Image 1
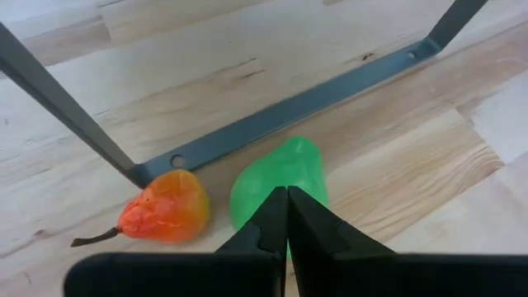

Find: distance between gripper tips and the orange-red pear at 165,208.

50 millimetres, roughly.

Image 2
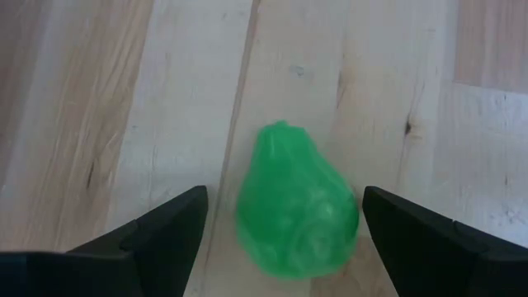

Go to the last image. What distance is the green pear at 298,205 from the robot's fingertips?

16 millimetres away.

